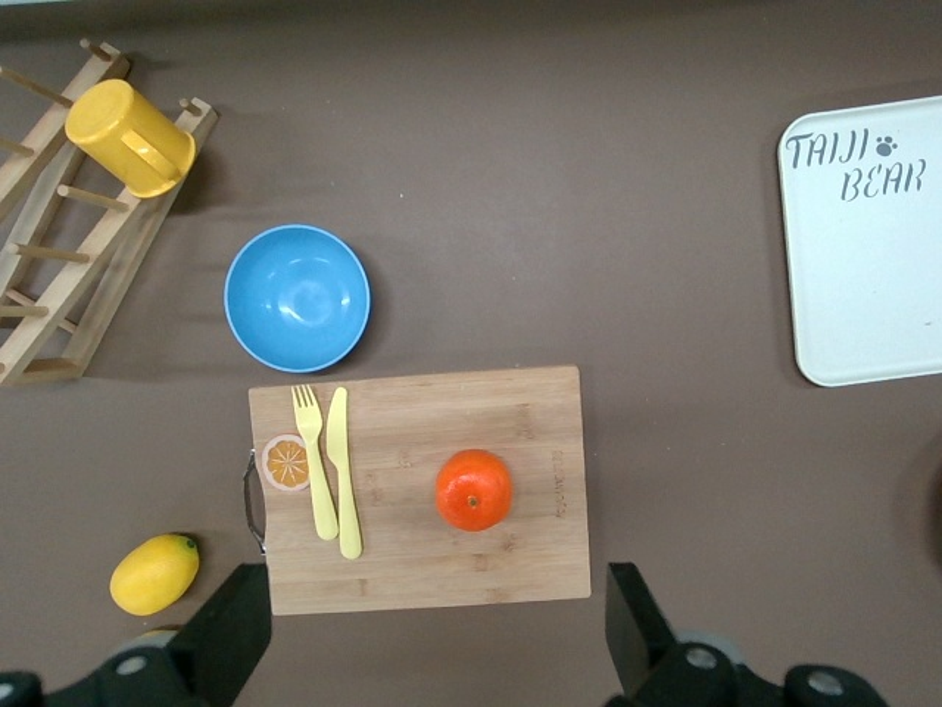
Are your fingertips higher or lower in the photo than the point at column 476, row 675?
higher
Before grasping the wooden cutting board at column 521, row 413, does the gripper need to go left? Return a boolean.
false
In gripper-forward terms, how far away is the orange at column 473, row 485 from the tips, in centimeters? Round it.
34
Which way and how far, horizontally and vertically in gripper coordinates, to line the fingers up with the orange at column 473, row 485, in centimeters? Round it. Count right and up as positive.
1, -8
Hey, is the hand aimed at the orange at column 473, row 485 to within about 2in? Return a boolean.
false
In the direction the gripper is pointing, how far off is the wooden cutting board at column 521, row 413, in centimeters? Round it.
40
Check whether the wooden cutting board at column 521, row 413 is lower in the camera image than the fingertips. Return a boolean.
false
